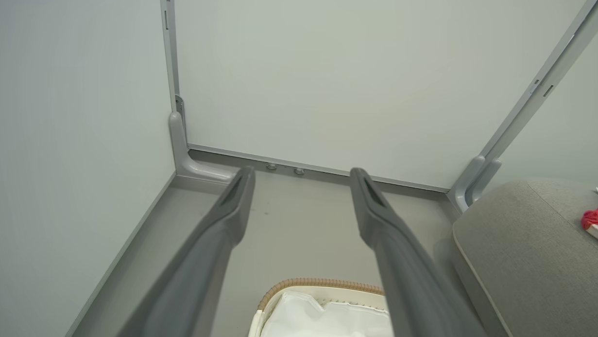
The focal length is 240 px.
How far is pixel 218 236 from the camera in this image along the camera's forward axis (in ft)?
0.24

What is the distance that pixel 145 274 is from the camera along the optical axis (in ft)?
1.67

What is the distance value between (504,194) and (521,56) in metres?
0.38

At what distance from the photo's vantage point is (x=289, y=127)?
2.350 ft

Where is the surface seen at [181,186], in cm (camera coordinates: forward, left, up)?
(71.7, 35.9, -5.6)

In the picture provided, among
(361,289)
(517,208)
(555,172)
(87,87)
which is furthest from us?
(555,172)

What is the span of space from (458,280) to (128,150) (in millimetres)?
851

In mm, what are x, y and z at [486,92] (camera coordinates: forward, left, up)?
(648, -527, 214)

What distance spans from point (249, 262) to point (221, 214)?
0.56 meters

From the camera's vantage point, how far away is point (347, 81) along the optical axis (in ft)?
2.07

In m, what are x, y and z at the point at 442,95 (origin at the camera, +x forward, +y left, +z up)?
(0.654, -0.403, 0.206)

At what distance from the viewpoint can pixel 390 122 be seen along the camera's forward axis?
70.4cm

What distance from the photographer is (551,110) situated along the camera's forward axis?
2.211 feet

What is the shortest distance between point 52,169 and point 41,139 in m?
0.04

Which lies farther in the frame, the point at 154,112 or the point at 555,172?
the point at 555,172

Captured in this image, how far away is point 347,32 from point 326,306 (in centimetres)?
59.7

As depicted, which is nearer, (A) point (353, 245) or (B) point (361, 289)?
(B) point (361, 289)

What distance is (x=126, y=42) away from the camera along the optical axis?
0.35 meters

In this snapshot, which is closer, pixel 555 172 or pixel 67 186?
pixel 67 186

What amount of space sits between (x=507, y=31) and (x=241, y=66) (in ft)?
2.20

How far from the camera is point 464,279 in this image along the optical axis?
589mm

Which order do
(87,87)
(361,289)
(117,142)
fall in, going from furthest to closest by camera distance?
(361,289) → (117,142) → (87,87)

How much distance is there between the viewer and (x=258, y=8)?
524mm
